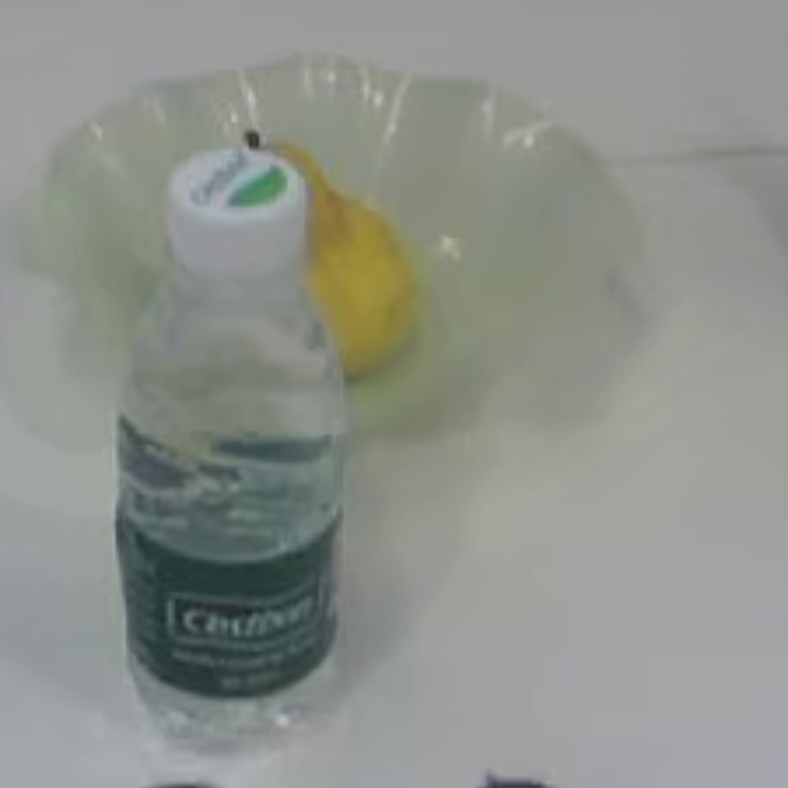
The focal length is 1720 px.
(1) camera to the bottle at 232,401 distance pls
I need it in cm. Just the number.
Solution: 40.6
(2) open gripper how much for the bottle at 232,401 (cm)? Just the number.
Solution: 5.7
